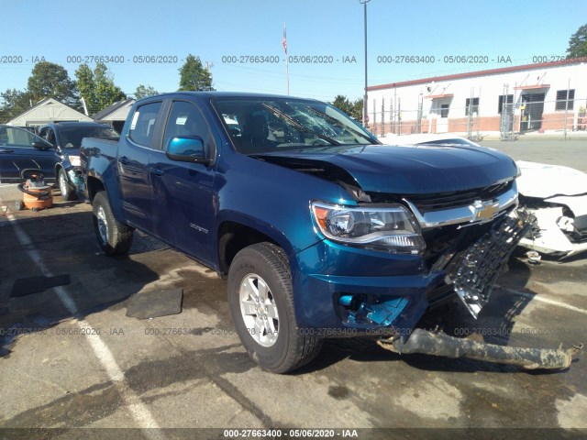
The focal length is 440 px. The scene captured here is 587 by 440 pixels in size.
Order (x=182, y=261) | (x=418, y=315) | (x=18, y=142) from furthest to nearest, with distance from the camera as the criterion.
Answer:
(x=18, y=142), (x=182, y=261), (x=418, y=315)

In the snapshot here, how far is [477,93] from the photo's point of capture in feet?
106

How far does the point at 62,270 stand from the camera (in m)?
5.39

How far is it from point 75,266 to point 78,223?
117 inches

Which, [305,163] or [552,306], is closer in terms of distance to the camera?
[305,163]

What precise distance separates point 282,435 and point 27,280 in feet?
13.2

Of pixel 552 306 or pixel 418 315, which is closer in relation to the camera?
pixel 418 315

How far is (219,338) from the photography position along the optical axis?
11.9 ft

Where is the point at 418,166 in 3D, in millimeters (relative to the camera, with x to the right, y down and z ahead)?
(759, -325, 2645)

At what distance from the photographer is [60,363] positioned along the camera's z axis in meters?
3.30

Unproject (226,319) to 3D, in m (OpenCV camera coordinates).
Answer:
(-0.62, 0.91, 3.98)

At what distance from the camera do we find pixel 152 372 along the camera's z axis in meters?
3.14

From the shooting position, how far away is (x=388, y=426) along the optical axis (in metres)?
2.55

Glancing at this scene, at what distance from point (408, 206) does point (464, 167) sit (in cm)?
59

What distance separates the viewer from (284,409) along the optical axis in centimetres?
271

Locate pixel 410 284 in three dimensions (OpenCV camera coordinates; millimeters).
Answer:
(658, 364, 2455)

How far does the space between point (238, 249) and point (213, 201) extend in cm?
48

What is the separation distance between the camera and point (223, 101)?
375 centimetres

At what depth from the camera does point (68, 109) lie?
171 feet

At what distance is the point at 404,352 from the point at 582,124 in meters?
26.8

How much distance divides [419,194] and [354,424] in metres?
1.40

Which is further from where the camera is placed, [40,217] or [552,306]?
[40,217]

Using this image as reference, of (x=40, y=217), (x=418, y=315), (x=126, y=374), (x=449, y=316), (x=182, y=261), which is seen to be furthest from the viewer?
(x=40, y=217)
